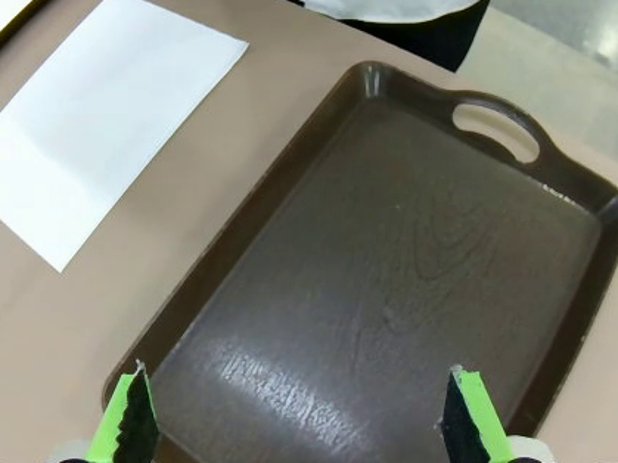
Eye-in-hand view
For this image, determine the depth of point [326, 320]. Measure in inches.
about 16.1 in

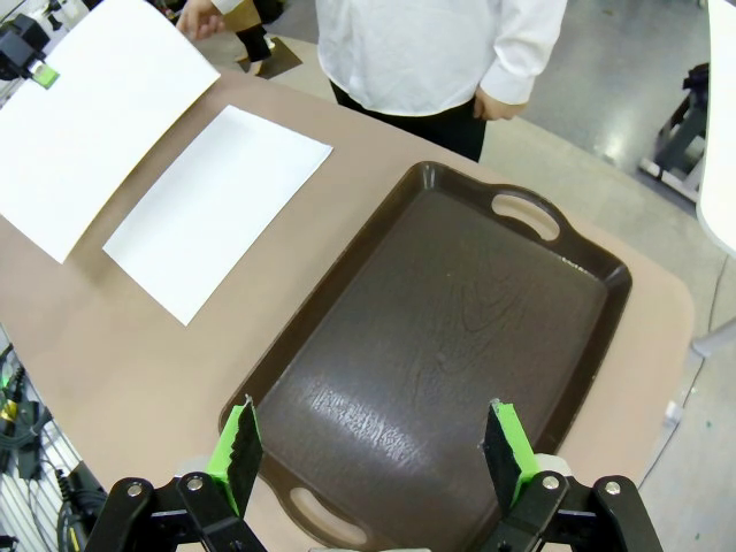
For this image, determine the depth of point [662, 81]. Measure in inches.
about 70.6 in

